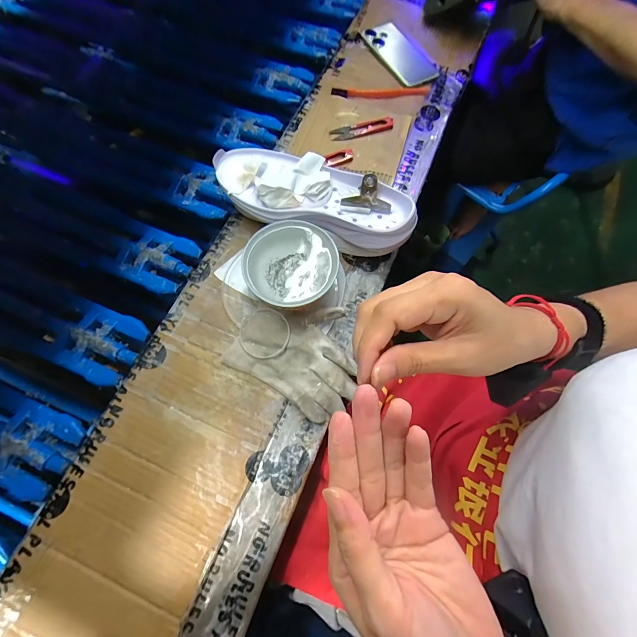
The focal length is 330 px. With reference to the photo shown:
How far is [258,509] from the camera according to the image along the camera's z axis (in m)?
0.346

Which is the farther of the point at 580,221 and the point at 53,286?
the point at 580,221

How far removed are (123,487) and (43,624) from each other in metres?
0.124

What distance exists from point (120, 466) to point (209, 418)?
0.102 m

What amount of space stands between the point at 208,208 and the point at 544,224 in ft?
4.518

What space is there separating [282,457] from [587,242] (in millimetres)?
1530

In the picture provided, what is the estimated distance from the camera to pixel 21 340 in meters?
0.443

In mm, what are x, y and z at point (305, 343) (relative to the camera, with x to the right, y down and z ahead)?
(-16, 29, 388)

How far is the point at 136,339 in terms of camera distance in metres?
0.436

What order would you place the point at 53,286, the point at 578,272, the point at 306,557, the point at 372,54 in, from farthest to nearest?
the point at 578,272
the point at 372,54
the point at 53,286
the point at 306,557

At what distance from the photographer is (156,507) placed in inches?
13.36

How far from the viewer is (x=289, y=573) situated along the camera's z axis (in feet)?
1.277

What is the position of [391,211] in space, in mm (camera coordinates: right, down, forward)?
(92, -134, 410)

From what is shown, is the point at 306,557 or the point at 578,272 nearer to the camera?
the point at 306,557

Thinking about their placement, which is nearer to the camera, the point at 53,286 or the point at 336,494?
the point at 336,494

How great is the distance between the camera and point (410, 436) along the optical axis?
17.5 cm

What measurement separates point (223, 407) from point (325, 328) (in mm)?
153

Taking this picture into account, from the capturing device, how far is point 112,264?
479 millimetres

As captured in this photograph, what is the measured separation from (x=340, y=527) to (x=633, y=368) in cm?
19.8

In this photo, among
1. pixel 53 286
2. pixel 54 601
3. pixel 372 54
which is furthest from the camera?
pixel 372 54

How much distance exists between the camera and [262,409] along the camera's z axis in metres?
0.374

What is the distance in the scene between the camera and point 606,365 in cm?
21.5

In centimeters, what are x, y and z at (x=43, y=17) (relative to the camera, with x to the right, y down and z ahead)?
(-57.6, -63.1, 68.4)
